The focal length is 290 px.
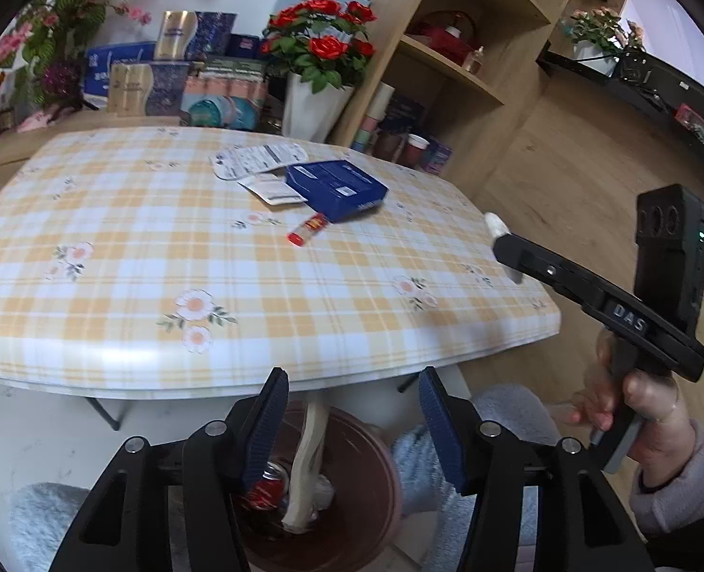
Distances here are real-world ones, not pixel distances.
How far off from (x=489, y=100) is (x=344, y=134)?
51.1cm

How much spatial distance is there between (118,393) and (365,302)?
0.941 feet

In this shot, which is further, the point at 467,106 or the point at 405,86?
the point at 405,86

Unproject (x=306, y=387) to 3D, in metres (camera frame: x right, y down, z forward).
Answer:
(-0.045, 0.100, 0.274)

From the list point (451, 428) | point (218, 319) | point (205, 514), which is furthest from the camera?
point (218, 319)

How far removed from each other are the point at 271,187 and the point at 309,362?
281 millimetres

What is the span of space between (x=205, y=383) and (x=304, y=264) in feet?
0.60

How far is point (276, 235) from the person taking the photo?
36.7 centimetres

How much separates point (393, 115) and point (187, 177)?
819 mm

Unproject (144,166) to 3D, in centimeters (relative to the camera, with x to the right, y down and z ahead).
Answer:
(-34.5, -20.3, 36.8)

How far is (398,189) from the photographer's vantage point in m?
0.65

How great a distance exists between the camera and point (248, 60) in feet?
1.97

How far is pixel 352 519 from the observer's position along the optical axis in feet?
1.24

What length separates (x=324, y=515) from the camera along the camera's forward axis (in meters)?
0.43

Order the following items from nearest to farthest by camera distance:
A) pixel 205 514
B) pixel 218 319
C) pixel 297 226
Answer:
pixel 205 514, pixel 218 319, pixel 297 226

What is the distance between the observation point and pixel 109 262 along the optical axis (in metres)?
0.24

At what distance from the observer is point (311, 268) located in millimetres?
351

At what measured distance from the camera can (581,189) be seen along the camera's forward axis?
0.61 meters

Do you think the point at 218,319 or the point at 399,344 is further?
the point at 399,344

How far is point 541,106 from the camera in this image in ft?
2.23

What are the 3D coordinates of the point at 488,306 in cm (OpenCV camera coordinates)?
(22.8, 3.3, 45.2)

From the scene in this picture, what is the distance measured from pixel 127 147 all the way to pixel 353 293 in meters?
0.52

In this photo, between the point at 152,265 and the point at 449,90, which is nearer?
the point at 152,265
